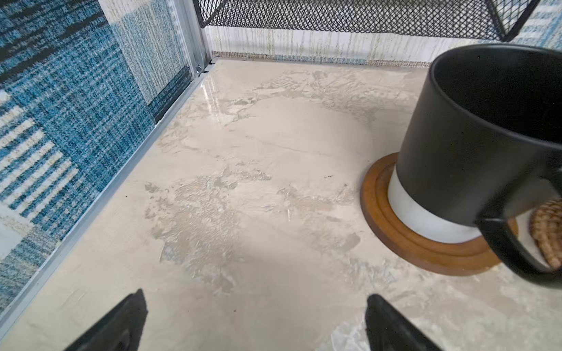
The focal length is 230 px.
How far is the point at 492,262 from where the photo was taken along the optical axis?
7.17 inches

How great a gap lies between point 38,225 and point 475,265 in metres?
0.40

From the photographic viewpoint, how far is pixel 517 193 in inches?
5.01

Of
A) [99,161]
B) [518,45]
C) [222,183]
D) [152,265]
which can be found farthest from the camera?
[99,161]

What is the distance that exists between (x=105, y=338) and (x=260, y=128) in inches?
9.66

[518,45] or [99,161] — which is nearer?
[518,45]

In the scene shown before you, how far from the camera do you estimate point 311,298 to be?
17.0 centimetres

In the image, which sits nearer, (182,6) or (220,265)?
(220,265)

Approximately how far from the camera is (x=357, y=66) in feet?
1.23

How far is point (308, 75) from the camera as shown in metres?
0.36

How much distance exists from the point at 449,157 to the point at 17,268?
37.9 cm

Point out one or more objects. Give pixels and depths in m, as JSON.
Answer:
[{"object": "brown coaster", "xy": [414, 252], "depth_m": 0.182}]

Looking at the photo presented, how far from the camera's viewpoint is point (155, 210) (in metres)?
0.21

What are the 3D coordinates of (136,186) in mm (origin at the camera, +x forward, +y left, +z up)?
(233, 159, -12)

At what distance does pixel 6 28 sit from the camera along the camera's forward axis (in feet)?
0.56

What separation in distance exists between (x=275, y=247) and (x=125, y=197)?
0.539 feet

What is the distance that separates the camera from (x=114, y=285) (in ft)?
0.56

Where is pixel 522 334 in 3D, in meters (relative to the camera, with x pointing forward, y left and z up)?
(0.162, -0.148, -0.093)
